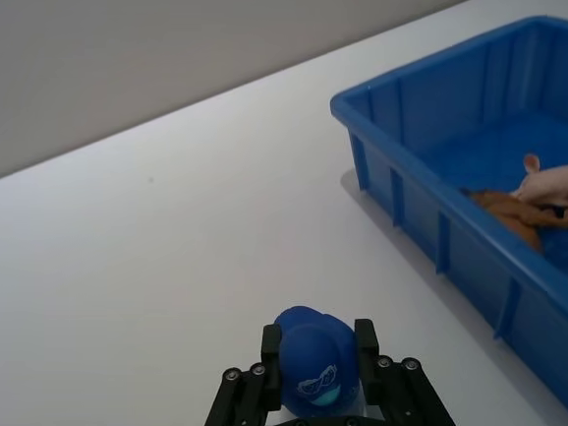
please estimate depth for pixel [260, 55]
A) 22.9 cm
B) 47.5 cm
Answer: B
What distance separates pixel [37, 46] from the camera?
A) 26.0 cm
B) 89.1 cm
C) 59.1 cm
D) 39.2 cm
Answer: D
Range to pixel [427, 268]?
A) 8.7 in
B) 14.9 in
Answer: A
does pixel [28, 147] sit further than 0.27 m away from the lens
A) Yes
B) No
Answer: A
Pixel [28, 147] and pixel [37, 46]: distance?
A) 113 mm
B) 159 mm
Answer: A
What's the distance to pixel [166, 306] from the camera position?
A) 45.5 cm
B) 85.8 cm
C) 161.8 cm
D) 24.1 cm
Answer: D
